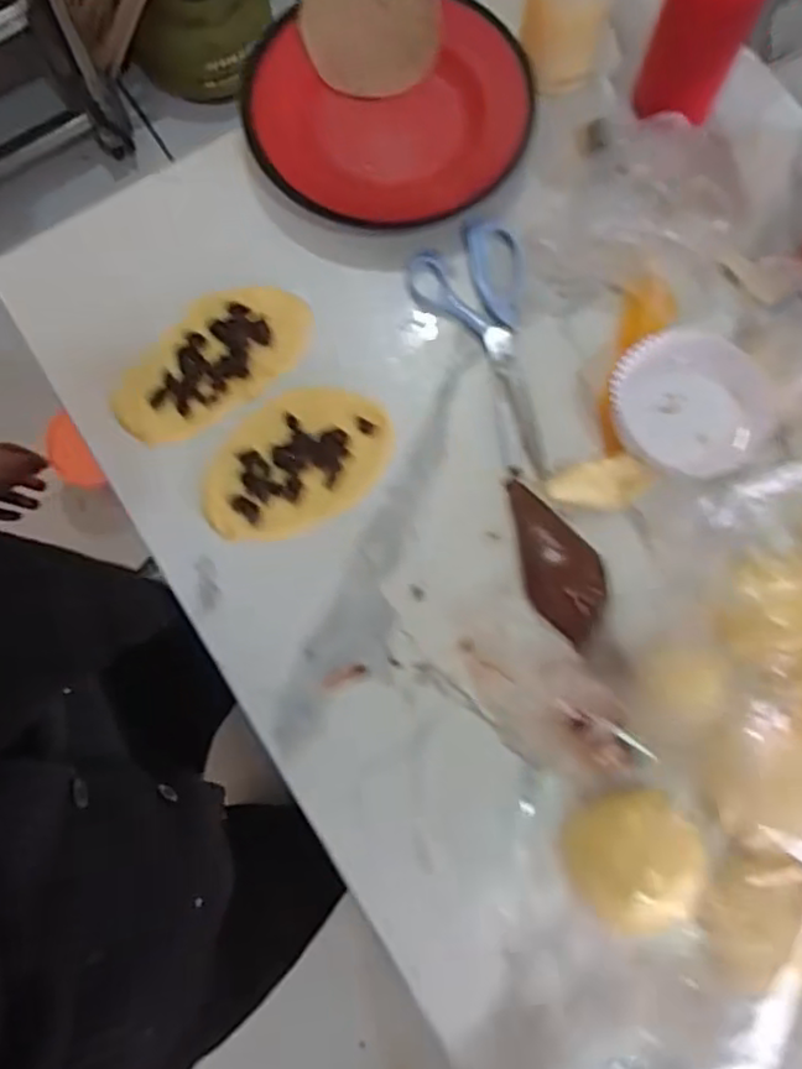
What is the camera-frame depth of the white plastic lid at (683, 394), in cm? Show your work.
Opposite edges: (611, 404), (776, 404)
Real span across the line of sight ~ 11.1 cm
Apparent span = 776 - 611 = 165 px
Focal length ~ 790 px
Depth = focal length * real span / apparent span = 790 * 11.1 / 165 = 53.1 cm
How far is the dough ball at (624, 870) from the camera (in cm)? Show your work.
Opposite edges: (561, 859), (707, 859)
Real span across the line of sight ~ 8.6 cm
Apparent span = 707 - 561 = 146 px
Depth = focal length * real span / apparent span = 790 * 8.6 / 146 = 46.5 cm
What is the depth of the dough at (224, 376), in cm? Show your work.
Opposite edges: (123, 429), (296, 296)
Real span across the line of sight ~ 15.5 cm
Apparent span = sqrt((296 - 123)**2 + (429 - 296)**2) = 218 px
Depth = focal length * real span / apparent span = 790 * 15.5 / 218 = 56.2 cm
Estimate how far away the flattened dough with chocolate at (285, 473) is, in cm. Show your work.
Opposite edges: (202, 513), (388, 414)
Real span across the line of sight ~ 14.6 cm
Apparent span = sqrt((388 - 202)**2 + (513 - 414)**2) = 211 px
Depth = focal length * real span / apparent span = 790 * 14.6 / 211 = 54.7 cm
